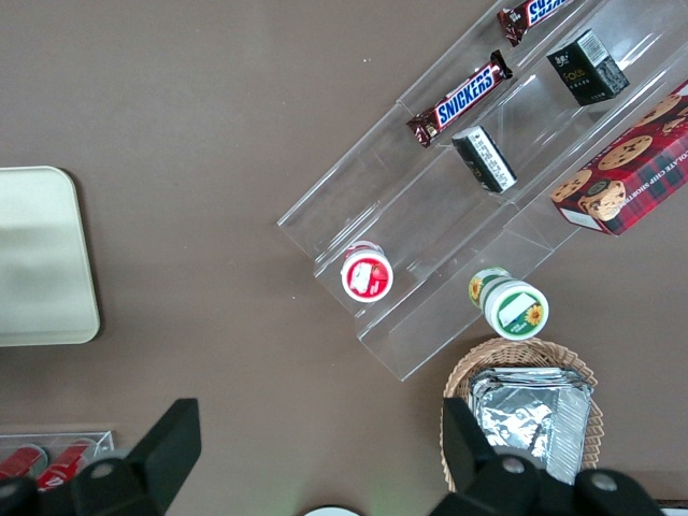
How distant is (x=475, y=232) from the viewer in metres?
0.545

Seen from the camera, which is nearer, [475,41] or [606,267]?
[475,41]

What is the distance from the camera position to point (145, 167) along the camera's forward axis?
572 millimetres

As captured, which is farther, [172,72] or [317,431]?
[317,431]

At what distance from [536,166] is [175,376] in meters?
0.594

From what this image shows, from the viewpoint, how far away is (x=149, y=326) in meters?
0.625

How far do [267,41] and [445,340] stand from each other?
43.3 centimetres

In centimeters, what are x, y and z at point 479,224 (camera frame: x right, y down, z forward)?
(17.6, -4.2, 57.9)

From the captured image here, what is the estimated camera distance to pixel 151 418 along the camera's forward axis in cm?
66.4

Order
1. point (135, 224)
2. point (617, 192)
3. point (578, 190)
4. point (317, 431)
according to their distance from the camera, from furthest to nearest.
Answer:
point (317, 431), point (135, 224), point (578, 190), point (617, 192)

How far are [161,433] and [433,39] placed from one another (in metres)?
0.554

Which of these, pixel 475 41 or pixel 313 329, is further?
pixel 313 329

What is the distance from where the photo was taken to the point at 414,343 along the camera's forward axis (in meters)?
0.523

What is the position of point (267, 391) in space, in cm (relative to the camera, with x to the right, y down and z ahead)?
(-12.7, 20.9, 65.0)

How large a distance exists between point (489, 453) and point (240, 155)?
52.9 cm

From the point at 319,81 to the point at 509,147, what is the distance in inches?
10.36

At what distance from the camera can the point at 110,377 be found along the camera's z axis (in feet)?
2.120

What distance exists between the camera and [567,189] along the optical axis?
41.8cm

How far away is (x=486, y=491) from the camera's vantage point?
0.092 meters

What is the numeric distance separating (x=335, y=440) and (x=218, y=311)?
0.897ft

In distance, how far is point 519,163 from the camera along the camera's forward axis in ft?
1.857

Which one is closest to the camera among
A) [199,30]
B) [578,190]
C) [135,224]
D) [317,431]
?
[578,190]

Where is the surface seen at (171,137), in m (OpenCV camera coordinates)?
(-0.235, -0.155, 0.563)
